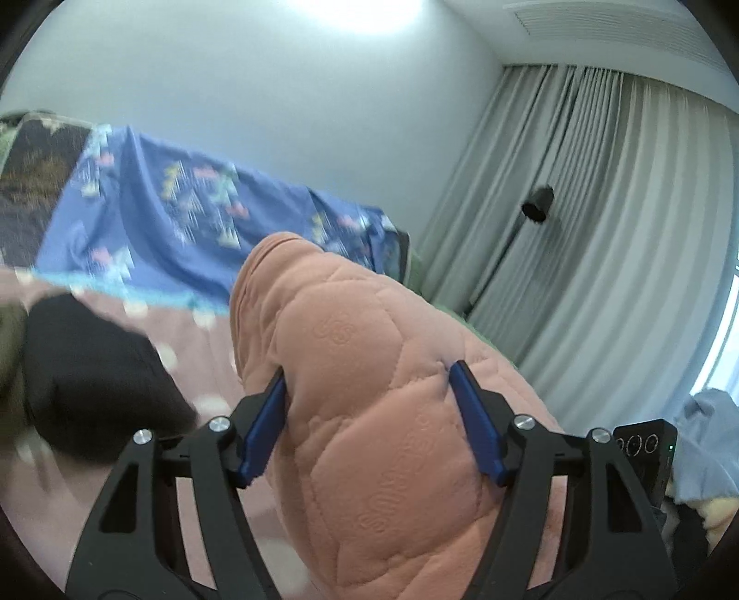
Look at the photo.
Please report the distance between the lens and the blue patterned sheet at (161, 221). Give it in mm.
As far as I can tell, the blue patterned sheet at (161, 221) is 721 mm from the camera.
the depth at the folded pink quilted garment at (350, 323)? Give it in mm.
From the lens, the folded pink quilted garment at (350, 323) is about 111 mm away.
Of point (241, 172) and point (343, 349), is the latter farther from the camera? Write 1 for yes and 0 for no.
0
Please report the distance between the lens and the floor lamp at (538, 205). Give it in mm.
The camera's distance to the floor lamp at (538, 205) comes out to 970 mm.
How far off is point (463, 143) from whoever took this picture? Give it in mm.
Point (463, 143) sits 1555 mm from the camera.
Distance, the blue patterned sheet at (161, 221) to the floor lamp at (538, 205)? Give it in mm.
The distance from the blue patterned sheet at (161, 221) to the floor lamp at (538, 205) is 1387 mm.
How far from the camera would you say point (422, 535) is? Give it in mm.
Looking through the camera, point (422, 535) is about 62 mm away.
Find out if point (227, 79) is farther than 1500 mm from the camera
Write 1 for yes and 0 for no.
0
